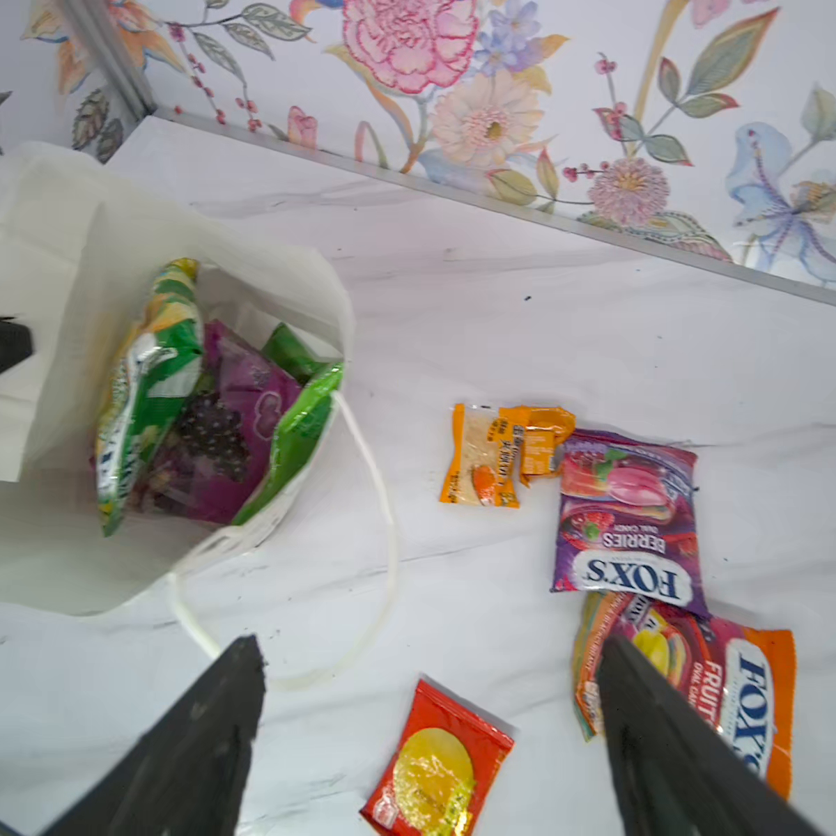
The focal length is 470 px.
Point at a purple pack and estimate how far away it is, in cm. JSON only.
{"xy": [626, 544], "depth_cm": 40.1}
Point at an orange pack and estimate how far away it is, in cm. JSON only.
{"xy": [426, 799], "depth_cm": 35.2}
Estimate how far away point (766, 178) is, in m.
0.512
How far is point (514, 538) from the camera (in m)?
0.446
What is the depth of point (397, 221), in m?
0.608
